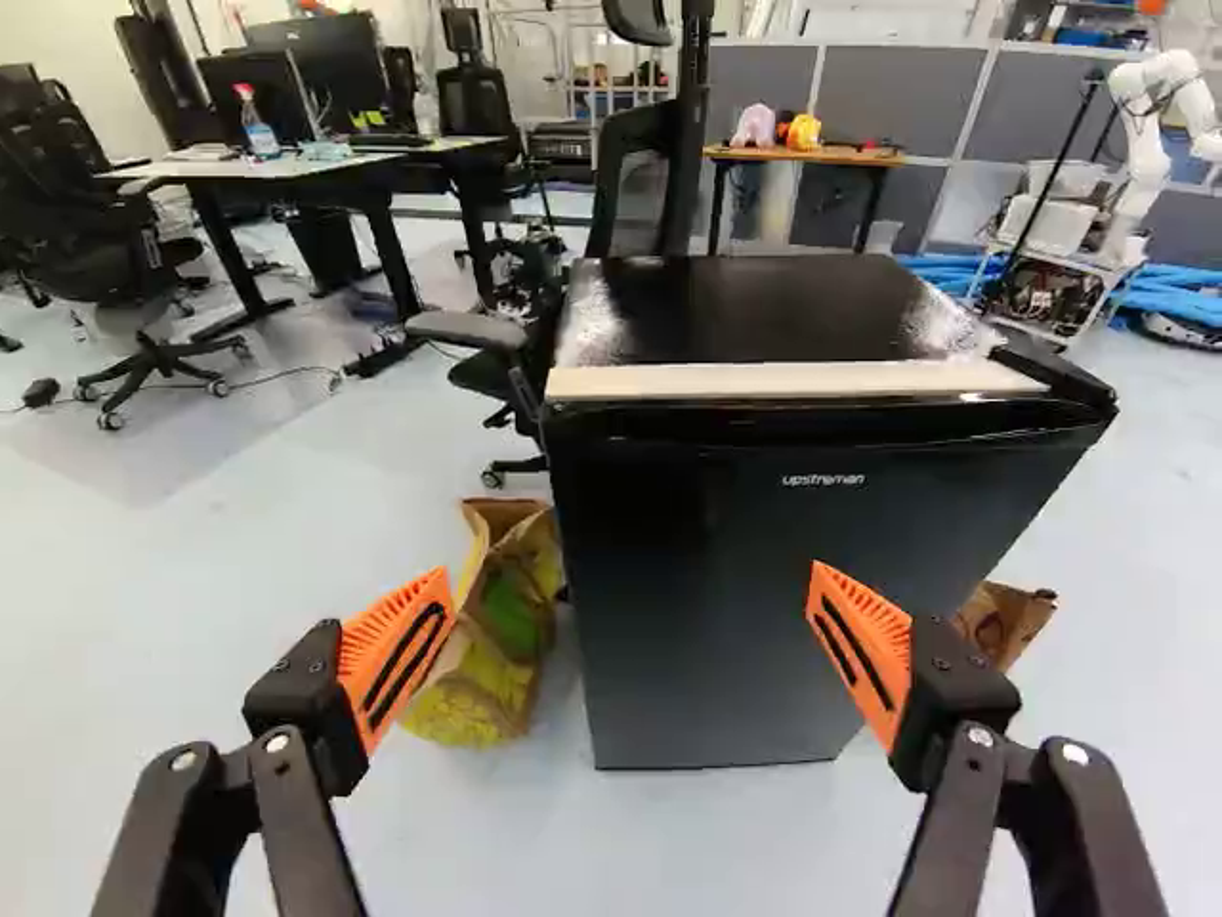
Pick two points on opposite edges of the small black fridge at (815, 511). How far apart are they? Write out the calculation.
True size: about 44.8 cm
Opposite edges: (558, 511), (1035, 511)
Apparent size = 1035 - 558 = 477 px
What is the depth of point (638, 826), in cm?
79.5
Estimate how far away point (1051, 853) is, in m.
0.095
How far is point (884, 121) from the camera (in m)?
2.484
